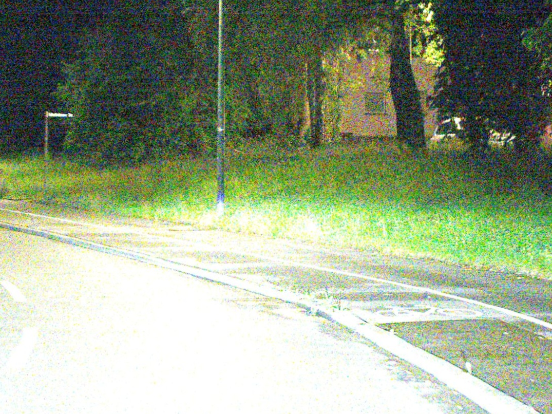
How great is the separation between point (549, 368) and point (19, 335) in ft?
14.6

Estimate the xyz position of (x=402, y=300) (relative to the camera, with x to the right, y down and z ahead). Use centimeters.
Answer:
(126, 92, 1755)

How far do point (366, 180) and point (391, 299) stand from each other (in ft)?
54.7

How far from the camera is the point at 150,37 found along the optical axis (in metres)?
66.9

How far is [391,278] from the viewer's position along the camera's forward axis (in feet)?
67.3

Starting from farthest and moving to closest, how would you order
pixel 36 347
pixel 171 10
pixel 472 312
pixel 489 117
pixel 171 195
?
1. pixel 171 10
2. pixel 171 195
3. pixel 489 117
4. pixel 472 312
5. pixel 36 347

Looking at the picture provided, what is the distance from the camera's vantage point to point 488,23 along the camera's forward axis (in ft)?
106

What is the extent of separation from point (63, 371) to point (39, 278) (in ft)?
28.2

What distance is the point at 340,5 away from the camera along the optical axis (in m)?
42.2

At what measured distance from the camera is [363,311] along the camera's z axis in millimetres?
16628

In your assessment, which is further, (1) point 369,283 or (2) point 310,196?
(2) point 310,196

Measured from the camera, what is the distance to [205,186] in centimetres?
4089

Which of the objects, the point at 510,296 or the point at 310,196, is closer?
the point at 510,296

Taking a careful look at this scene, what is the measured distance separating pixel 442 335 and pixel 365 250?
36.9ft

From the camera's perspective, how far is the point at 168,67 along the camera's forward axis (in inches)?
2604

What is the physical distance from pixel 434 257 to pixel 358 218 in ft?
18.2

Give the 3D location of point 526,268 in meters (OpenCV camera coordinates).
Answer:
(3.08, 0.75, 21.76)

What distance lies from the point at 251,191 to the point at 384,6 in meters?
9.45

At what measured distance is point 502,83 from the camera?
122 ft

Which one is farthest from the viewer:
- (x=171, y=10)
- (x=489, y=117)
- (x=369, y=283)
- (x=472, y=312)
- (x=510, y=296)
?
(x=171, y=10)

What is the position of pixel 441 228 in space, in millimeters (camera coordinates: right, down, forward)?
(2473, 316, 26386)

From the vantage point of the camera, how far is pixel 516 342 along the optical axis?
544 inches

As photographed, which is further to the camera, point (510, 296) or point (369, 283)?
point (369, 283)
